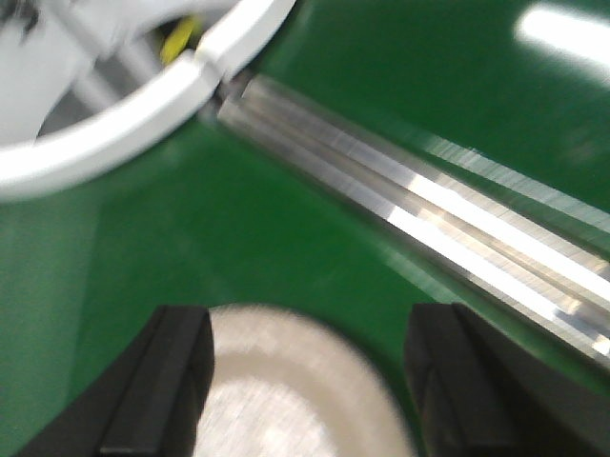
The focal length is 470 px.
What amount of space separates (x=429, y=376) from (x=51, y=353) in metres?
0.40

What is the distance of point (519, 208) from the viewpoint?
0.35m

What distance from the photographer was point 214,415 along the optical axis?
0.32 metres

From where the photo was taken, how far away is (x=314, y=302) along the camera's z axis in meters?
0.36

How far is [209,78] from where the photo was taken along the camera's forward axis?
19.11 inches

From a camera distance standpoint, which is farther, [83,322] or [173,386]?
[83,322]

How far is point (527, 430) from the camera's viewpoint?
7.3 centimetres

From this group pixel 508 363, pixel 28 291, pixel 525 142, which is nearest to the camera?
pixel 508 363

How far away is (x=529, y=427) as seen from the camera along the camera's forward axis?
72 mm

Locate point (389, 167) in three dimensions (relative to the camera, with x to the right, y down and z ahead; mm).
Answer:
(75, -40, 398)

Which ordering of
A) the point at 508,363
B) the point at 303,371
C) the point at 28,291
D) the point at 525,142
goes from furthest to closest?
the point at 28,291 > the point at 525,142 > the point at 303,371 > the point at 508,363

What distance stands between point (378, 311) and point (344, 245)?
61 mm

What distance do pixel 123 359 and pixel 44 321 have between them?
0.39 meters

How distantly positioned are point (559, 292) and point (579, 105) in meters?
0.16

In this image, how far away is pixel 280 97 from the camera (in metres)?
0.47

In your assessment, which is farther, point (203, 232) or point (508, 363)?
point (203, 232)

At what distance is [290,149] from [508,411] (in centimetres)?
37.3

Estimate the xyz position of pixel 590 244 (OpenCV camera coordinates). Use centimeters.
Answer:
(19.8, 2.0, 32.4)

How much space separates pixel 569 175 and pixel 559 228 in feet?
0.14

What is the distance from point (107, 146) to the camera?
19.07 inches

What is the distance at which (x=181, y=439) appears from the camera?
89 millimetres

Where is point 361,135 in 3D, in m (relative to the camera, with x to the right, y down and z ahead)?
(0.054, -0.070, 0.422)
